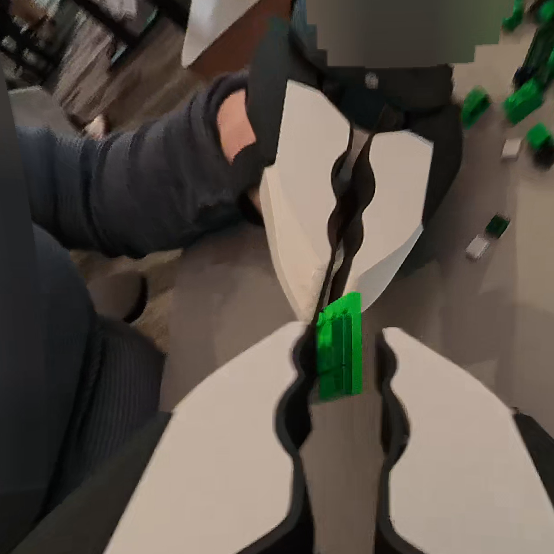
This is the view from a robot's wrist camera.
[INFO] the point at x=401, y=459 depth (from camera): 76mm
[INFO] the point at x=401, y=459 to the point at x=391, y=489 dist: 7mm
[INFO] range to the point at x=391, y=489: 71mm
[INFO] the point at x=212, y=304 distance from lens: 371mm
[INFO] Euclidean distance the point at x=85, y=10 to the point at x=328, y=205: 3362mm
